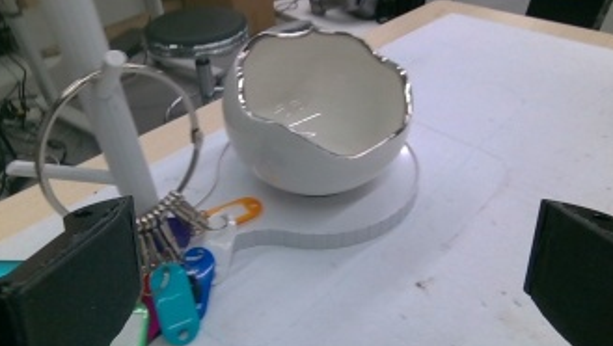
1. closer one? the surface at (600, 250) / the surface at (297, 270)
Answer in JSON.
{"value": "surface at (600, 250)"}
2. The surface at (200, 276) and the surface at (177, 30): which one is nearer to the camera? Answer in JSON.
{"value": "surface at (200, 276)"}
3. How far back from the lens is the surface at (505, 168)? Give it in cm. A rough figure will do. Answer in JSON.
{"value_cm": 36}
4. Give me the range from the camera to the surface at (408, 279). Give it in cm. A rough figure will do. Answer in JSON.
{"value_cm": 26}
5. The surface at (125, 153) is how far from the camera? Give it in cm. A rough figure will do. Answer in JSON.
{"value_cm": 21}
